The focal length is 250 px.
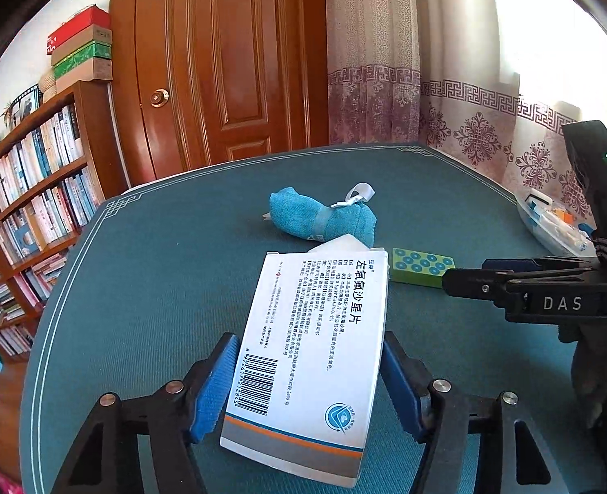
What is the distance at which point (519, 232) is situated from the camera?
26.4 centimetres

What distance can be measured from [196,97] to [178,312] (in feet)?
2.906

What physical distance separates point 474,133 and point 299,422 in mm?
701

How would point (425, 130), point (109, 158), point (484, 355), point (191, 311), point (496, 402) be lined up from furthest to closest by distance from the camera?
point (109, 158), point (425, 130), point (191, 311), point (484, 355), point (496, 402)

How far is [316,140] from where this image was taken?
1.006 m

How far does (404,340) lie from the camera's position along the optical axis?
0.157 m

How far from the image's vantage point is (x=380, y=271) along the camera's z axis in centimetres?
10.5

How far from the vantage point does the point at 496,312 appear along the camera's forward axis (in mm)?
166

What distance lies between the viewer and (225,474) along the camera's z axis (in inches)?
3.54

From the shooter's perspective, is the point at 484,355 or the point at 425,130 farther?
the point at 425,130

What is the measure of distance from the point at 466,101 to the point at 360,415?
2.218 feet

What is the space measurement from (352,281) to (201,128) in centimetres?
95.1

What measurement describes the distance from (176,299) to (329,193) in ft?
0.772

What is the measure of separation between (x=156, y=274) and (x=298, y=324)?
0.189 meters

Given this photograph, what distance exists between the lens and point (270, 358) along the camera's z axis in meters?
0.099

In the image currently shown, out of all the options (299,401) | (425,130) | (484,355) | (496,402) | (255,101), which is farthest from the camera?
(255,101)

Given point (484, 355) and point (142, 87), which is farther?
point (142, 87)

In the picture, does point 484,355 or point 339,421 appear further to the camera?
point 484,355

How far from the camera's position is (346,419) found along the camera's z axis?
2.97 inches

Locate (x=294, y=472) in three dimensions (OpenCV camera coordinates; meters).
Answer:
(-0.004, 0.087, 0.068)

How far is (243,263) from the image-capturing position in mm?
231

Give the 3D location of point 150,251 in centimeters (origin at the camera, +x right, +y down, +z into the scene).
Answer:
(-17.6, 0.2, 25.3)

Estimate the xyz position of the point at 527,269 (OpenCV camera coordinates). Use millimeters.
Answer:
(182, 13, 144)
